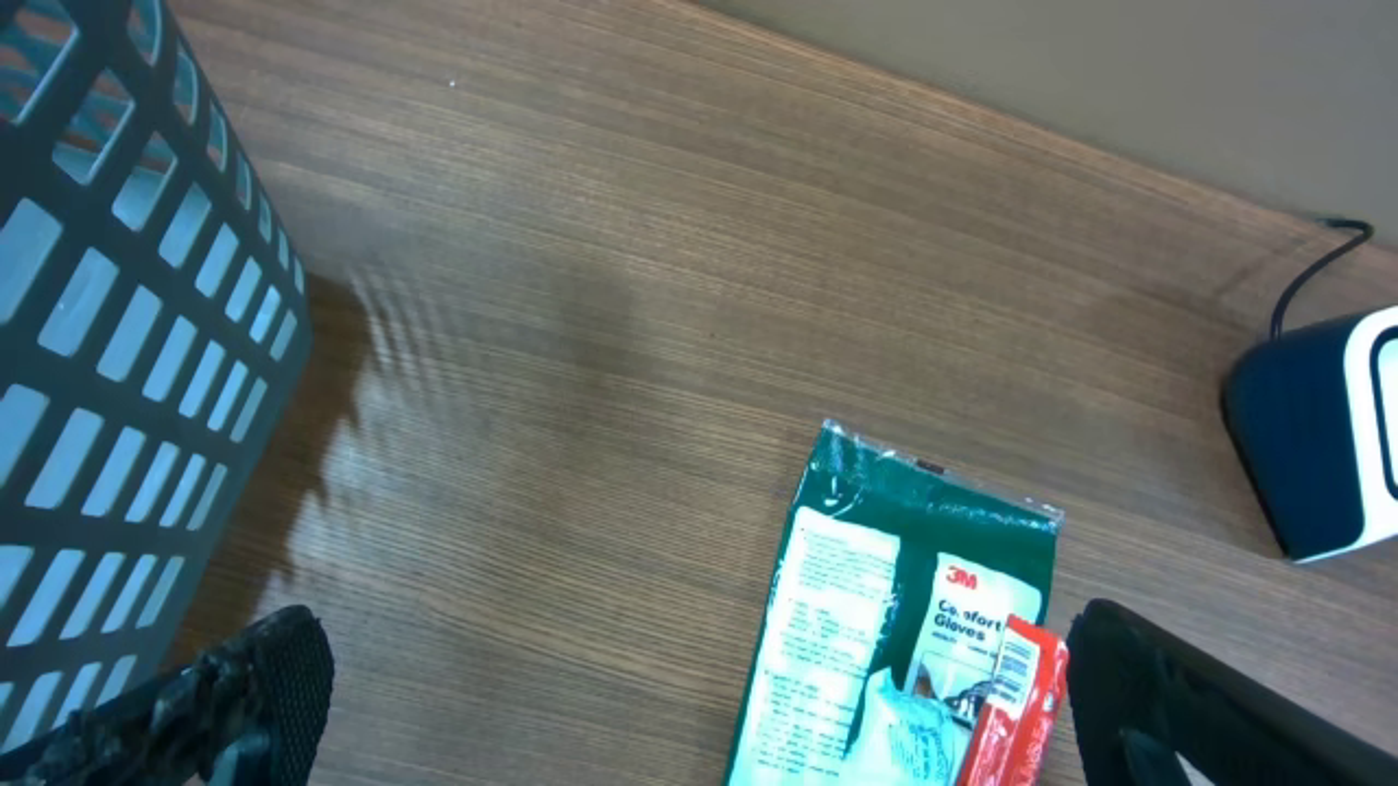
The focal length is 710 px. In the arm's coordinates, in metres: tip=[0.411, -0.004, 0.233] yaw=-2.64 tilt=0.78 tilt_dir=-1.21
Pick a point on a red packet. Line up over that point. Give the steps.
Red packet: at (1016, 719)
Going straight down, the gripper lands at: (622, 631)
Error right in the picture ≈ 0.181 m
Error up in the picture ≈ -0.038 m
Picture right, in the arm's axes = (cos(yaw), sin(yaw)) = (cos(-2.64), sin(-2.64)) = (-0.877, -0.481)
Picture up, in the arm's axes = (-sin(yaw), cos(yaw)) = (0.481, -0.877)
Move = error right × picture right + error up × picture up = 0.181 × (-0.877, -0.481) + (-0.038) × (0.481, -0.877) = (-0.177, -0.054) m
Target = tip + move = (0.411, -0.004) + (-0.177, -0.054) = (0.234, -0.058) m
Distance to move = √((-0.177)² + (-0.054)²) = 0.185 m
Lined up before moving (within 0.02 m)? 0.185 ≥ 0.02, so no
